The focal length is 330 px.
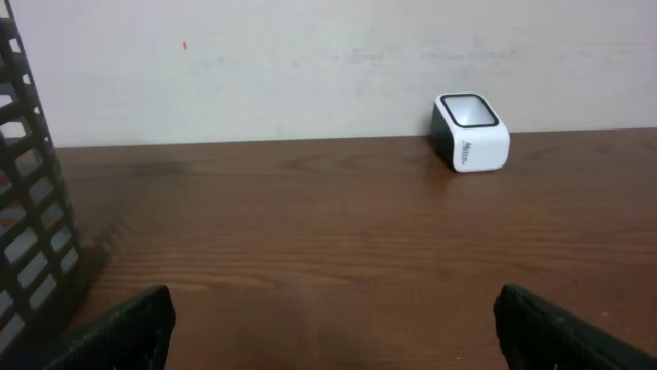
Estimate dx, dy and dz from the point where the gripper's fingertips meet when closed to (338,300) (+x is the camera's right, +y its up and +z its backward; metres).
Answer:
(0.007, -0.072, -0.211)

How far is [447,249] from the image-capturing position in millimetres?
362

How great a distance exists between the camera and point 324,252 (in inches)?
14.30

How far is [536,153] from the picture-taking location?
0.558 m

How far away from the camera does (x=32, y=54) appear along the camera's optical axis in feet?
1.799

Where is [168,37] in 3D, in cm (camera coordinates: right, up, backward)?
(-26.5, 24.2, -54.0)

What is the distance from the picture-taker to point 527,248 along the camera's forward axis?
0.361 metres

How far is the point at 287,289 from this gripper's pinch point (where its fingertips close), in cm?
23.6

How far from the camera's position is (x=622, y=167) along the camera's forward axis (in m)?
0.509

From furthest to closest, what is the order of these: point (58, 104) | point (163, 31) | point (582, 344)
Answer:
1. point (58, 104)
2. point (163, 31)
3. point (582, 344)

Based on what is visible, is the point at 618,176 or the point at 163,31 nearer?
the point at 618,176

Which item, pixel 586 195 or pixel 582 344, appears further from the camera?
pixel 586 195

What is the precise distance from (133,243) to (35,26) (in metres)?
0.427

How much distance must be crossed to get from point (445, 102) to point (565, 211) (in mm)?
231

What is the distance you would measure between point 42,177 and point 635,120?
0.900 meters

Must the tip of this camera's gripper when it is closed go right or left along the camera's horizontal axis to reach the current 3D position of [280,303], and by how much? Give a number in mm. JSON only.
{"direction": "left", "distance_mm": 45}

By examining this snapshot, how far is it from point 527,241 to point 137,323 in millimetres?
395

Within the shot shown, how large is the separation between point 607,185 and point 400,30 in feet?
1.260

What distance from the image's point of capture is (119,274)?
34.0 centimetres

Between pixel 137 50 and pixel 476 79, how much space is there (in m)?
0.583

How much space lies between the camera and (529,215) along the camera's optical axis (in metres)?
0.410

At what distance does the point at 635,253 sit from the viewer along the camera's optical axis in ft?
1.147

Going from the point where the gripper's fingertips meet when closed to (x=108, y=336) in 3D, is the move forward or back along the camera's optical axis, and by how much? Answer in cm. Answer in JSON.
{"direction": "back", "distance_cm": 2.4}

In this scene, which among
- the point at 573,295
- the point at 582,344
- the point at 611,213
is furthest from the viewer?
the point at 611,213

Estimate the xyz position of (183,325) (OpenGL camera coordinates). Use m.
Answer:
(-0.128, -0.121, -0.286)

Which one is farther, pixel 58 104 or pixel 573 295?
pixel 58 104

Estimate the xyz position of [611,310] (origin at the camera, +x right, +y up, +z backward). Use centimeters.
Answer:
(24.5, -11.0, -28.9)
